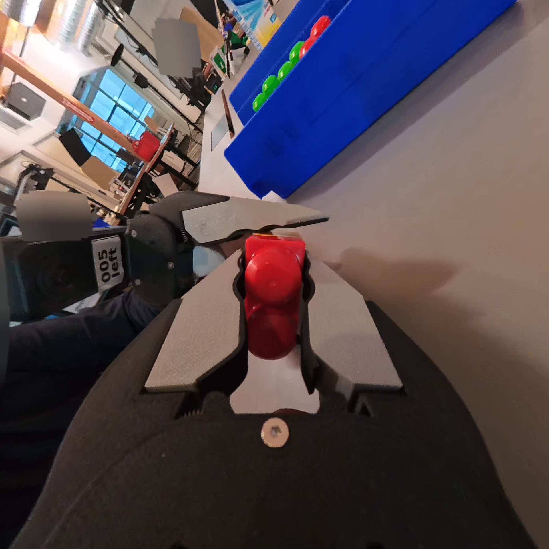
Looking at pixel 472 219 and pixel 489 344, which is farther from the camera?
pixel 472 219

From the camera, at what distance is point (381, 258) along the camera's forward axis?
0.596 feet

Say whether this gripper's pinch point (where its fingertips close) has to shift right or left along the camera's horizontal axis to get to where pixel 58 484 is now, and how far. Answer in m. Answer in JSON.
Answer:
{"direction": "left", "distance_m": 0.042}

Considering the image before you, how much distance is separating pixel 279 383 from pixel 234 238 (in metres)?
0.129

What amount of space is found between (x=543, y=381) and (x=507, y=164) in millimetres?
131

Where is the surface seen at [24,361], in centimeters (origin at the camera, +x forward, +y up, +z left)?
(33.0, -12.4, 35.8)

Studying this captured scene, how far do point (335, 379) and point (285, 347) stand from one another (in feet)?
0.160

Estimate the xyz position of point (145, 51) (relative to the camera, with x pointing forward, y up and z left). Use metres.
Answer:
(1.206, 1.170, 0.674)

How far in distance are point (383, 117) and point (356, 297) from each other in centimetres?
25.3

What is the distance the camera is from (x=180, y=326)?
81 mm

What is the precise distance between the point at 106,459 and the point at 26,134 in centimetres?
654.9

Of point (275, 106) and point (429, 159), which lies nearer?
point (429, 159)

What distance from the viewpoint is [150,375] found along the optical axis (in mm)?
65

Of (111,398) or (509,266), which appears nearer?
(111,398)

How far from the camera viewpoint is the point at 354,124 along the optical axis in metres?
0.252

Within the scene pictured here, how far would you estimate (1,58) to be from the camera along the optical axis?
324.8 centimetres

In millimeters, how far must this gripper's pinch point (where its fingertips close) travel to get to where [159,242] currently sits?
91

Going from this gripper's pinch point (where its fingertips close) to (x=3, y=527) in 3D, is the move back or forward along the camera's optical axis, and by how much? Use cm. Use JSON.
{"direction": "forward", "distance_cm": 9.7}

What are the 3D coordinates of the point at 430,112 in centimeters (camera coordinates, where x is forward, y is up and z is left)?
(20.9, 14.7, -14.2)

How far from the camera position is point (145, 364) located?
0.068m

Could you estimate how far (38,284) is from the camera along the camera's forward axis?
12.1 cm

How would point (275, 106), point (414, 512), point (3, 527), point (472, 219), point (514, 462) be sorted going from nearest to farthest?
point (414, 512) < point (514, 462) < point (472, 219) < point (275, 106) < point (3, 527)

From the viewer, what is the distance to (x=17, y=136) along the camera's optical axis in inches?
158.08

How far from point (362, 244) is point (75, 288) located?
212mm

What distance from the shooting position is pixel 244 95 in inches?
14.95

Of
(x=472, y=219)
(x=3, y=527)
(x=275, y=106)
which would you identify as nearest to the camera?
(x=472, y=219)

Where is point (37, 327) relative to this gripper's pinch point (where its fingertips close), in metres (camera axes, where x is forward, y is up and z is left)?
(0.206, -0.097, 0.369)
